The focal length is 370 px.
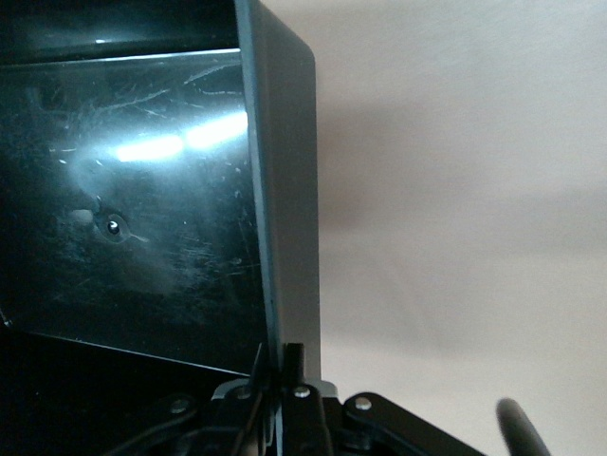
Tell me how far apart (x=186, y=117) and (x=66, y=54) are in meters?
0.081

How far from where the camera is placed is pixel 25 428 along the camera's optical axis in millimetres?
224

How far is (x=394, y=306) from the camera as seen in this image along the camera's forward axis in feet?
0.974

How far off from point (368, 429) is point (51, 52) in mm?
259

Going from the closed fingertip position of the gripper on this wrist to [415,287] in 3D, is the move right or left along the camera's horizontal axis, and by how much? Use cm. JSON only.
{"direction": "right", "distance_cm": 9.6}

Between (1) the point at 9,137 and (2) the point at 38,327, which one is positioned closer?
(1) the point at 9,137

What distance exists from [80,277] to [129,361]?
2.97 inches

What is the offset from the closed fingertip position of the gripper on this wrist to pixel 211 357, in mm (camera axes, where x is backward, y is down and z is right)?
(-109, 36, -59)

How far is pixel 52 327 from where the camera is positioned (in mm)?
304

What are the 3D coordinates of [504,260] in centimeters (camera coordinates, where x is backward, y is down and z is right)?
(-25.9, 2.2, 14.1)

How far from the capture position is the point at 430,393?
0.321 metres

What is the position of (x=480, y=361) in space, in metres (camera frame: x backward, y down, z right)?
(-0.295, 0.107, 0.141)

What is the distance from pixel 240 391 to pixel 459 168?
7.84 inches

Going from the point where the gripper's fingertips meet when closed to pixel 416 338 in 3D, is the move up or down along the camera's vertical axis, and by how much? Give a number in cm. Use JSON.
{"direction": "down", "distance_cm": 3.1}

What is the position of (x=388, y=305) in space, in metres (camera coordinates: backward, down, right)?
(-0.298, 0.062, 0.067)

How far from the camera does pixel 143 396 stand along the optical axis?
9.90 inches

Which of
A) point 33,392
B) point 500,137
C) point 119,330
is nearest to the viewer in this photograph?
point 500,137

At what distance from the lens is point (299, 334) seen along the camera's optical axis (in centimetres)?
16.3

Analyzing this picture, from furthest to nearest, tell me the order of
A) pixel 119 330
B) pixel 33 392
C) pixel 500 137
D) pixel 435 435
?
pixel 119 330 → pixel 33 392 → pixel 500 137 → pixel 435 435

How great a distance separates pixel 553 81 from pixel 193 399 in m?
0.247

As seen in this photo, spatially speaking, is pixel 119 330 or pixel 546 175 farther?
pixel 119 330

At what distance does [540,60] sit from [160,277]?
0.279 m

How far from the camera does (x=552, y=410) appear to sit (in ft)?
0.967

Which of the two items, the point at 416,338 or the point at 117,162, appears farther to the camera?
the point at 416,338

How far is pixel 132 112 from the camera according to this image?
0.221m

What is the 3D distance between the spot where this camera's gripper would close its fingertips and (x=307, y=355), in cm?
2.0

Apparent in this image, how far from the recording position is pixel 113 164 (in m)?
0.240
